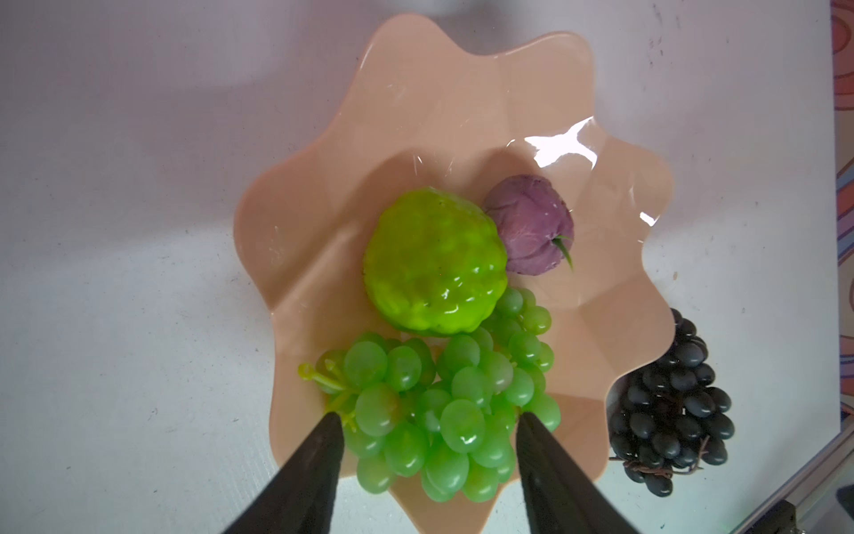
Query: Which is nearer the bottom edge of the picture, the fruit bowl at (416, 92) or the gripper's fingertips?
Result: The gripper's fingertips are closer to the bottom edge than the fruit bowl at (416, 92).
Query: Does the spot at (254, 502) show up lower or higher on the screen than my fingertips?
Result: The spot at (254, 502) is lower in the image.
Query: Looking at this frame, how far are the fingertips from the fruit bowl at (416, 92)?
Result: The gap between the jaw tips and the fruit bowl at (416, 92) is about 0.142m.
